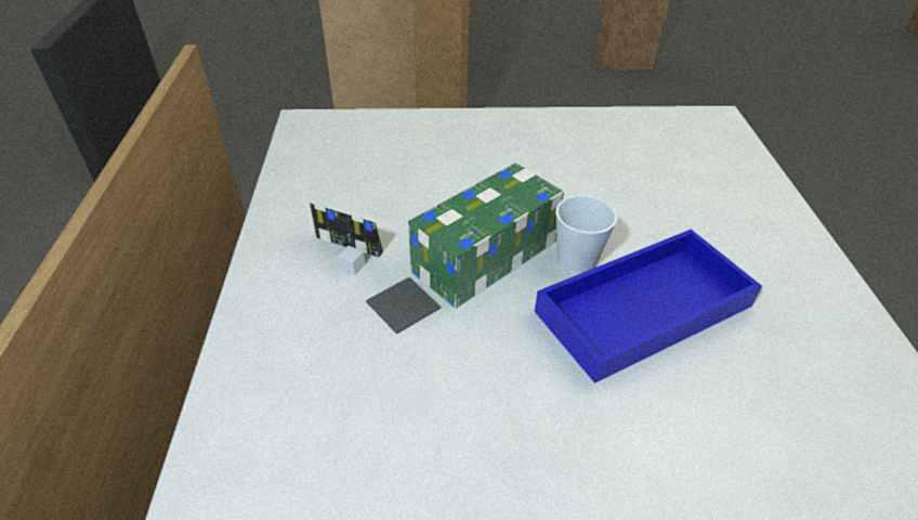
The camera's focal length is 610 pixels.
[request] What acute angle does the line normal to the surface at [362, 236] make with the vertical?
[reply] about 90 degrees
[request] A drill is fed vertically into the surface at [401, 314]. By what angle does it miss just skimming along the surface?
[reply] about 90 degrees
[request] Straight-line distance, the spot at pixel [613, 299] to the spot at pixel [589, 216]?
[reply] about 133 millimeters
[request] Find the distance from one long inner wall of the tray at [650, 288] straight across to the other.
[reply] about 118 millimeters
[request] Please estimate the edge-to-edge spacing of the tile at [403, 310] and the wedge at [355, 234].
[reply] about 64 millimeters
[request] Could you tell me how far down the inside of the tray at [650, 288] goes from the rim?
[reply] about 33 millimeters
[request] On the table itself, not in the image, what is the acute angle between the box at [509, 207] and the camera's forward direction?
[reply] about 47 degrees
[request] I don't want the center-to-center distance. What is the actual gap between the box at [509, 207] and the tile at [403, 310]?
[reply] about 10 millimeters
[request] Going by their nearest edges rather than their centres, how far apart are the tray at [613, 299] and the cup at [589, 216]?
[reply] about 22 millimeters
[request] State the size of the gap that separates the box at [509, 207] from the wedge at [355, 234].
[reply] about 58 millimeters
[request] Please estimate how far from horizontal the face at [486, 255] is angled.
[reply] about 90 degrees
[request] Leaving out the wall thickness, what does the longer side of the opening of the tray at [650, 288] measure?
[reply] about 258 millimeters
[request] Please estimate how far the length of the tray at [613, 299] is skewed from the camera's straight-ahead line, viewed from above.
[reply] about 61 degrees
